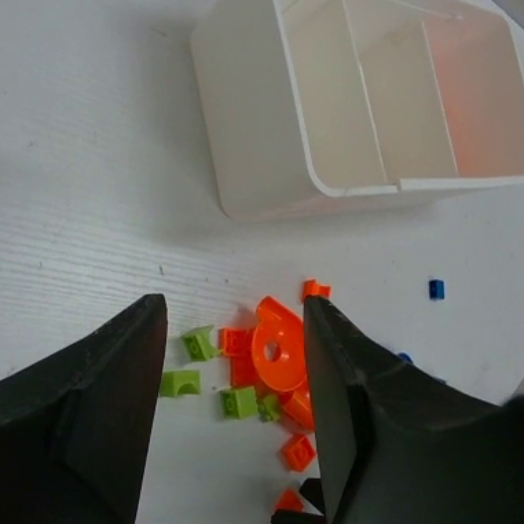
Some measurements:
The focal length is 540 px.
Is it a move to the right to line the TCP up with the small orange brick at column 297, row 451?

yes

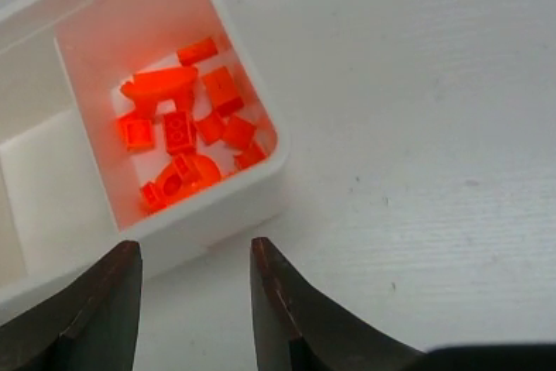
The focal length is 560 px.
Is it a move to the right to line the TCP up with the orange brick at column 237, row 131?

yes

